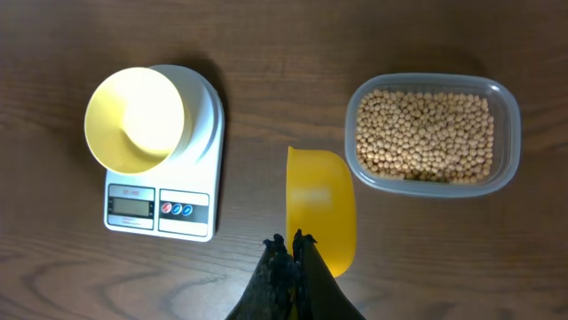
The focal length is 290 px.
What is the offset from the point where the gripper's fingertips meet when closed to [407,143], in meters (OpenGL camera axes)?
(0.132, 0.050, -0.204)

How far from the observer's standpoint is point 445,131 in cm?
29.9

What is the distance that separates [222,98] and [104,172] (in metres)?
0.198

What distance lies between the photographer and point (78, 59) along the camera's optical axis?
0.426m

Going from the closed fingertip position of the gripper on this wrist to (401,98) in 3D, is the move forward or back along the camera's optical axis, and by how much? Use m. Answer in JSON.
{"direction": "forward", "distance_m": 0.210}

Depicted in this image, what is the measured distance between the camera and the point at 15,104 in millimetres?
434

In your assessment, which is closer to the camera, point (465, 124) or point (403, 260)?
point (465, 124)

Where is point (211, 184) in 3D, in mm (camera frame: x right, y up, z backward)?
(-87, -32, -359)

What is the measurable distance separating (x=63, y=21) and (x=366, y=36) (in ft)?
1.478

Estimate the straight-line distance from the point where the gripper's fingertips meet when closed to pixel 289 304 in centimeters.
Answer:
3.2

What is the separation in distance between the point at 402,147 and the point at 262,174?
171 mm

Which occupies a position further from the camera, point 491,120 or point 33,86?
point 33,86

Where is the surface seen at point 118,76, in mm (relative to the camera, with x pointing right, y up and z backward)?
(-181, 91, -318)

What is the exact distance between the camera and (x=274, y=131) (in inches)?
14.83

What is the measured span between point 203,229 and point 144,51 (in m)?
0.269

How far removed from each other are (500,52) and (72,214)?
60.7 cm

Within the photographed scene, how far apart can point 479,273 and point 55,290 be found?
0.552m

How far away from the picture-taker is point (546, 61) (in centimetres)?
34.3

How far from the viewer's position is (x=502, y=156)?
27.6cm

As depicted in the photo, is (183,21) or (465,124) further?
(183,21)

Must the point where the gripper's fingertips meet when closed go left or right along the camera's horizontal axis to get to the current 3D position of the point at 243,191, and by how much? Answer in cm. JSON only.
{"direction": "left", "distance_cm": 4.9}

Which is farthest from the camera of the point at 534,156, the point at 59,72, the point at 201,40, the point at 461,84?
the point at 59,72

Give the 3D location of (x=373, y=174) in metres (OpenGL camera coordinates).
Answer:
(0.094, -0.016, -0.293)

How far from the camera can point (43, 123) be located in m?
0.425

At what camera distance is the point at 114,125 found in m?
0.347

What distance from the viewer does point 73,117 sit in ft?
1.374

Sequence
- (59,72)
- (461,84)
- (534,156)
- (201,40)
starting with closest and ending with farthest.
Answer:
(461,84) → (534,156) → (201,40) → (59,72)
